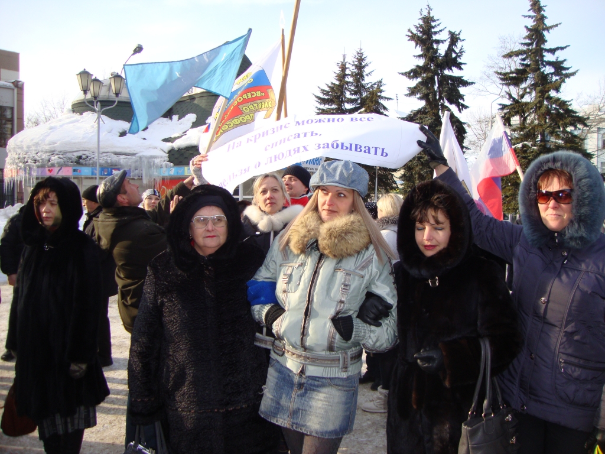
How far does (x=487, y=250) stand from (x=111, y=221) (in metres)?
2.64

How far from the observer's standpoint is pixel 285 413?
207cm

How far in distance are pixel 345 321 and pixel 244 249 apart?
716 millimetres

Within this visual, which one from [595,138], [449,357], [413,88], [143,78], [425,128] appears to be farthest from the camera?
[595,138]

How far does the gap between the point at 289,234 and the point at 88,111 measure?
23.8 metres

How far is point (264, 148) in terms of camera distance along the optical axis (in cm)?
344

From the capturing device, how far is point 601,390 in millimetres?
1887

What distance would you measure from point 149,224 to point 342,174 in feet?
5.78

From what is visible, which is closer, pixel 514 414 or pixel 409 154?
pixel 514 414

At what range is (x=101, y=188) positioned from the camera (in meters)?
3.33

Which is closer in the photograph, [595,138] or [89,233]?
[89,233]

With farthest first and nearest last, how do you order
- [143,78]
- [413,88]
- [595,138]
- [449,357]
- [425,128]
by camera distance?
[595,138] → [413,88] → [143,78] → [425,128] → [449,357]

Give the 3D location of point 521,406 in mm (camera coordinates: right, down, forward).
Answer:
(1017, 833, 2004)

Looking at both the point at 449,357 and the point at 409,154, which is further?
the point at 409,154

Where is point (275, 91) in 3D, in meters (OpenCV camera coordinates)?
(-0.34, -1.66, 5.27)

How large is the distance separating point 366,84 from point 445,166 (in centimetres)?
2449

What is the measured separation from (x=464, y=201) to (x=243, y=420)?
61.4 inches

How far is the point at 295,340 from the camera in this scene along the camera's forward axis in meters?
2.06

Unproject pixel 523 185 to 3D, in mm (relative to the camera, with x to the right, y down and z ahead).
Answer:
(1089, -205, 2123)

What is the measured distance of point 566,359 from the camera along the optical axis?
1.89 metres

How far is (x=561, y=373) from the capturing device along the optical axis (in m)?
1.90

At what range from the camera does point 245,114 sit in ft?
16.6

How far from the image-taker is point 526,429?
6.63ft
